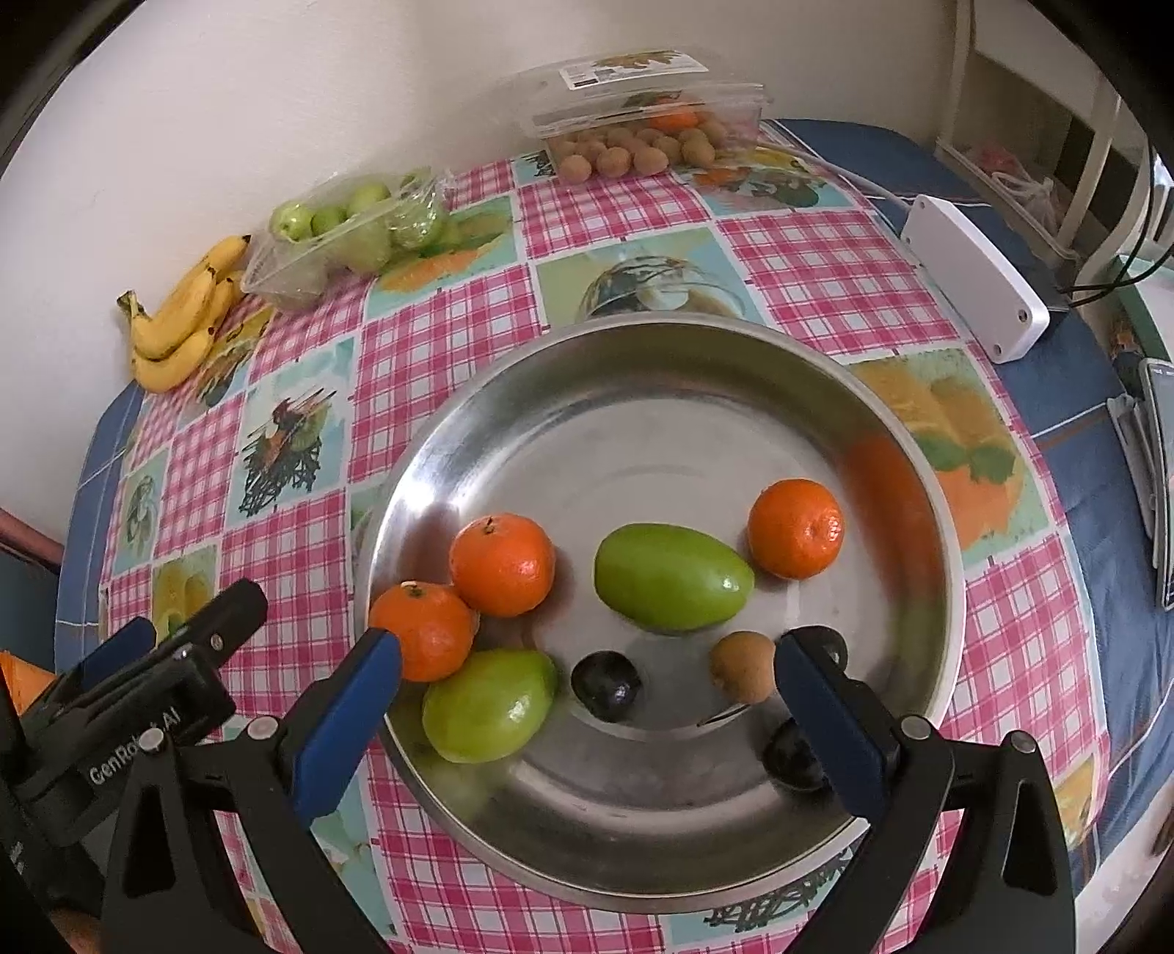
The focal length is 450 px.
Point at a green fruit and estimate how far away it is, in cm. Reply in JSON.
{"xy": [670, 577], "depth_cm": 14.5}
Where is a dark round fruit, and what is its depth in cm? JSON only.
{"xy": [605, 680], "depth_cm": 14.5}
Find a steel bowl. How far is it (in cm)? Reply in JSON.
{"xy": [613, 422], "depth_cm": 20.2}
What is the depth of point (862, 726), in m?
0.064
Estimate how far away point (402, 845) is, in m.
0.150
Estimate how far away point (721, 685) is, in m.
0.144
